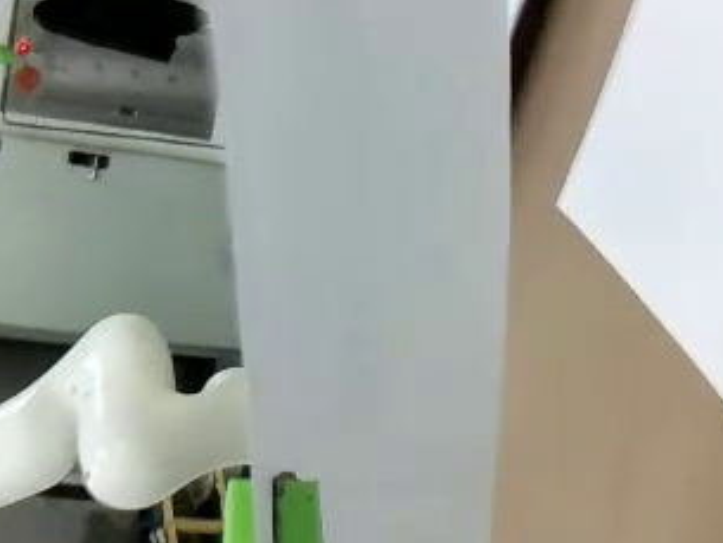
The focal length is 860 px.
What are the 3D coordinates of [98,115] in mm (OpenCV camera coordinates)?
(-1447, -873, 4532)

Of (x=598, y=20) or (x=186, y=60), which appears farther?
(x=186, y=60)

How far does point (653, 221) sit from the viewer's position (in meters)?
0.451

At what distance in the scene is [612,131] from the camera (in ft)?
1.622

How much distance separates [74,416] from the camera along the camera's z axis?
2.898 feet

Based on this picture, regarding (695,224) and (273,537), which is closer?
(273,537)

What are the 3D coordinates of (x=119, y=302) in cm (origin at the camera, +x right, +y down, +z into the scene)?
(-146.2, 18.9, 504.7)

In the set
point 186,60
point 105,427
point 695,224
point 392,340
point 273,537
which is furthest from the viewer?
point 186,60

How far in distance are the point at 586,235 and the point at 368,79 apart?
0.393 m

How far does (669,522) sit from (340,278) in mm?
333

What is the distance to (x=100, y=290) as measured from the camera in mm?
4989

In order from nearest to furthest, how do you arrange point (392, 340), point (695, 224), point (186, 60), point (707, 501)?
point (392, 340) < point (707, 501) < point (695, 224) < point (186, 60)

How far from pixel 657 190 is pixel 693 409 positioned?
0.394 ft

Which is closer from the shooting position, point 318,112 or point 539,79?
point 318,112

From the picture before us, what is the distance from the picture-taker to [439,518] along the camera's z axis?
188mm

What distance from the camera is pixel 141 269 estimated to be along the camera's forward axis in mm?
4988

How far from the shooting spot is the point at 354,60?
0.140m

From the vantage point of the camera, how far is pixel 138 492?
0.825m

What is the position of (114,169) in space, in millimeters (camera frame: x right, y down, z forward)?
(-1388, -581, 4682)

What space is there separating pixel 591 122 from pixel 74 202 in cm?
456.4

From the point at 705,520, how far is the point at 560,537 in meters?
0.126

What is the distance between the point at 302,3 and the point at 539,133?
1.528 ft

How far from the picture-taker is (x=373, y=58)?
0.142 meters
